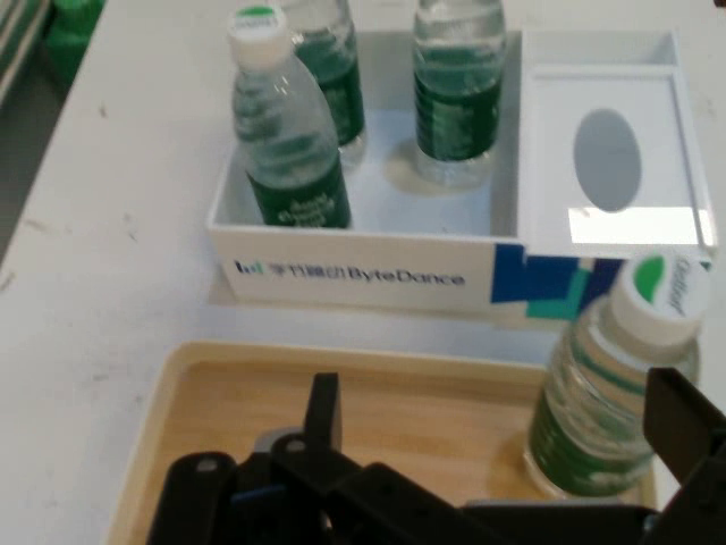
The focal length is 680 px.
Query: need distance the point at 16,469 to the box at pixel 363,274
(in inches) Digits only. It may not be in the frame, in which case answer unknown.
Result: 9.9
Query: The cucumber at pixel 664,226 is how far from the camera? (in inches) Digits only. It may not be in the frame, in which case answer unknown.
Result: unknown
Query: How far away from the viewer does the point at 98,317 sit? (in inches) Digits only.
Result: 19.4
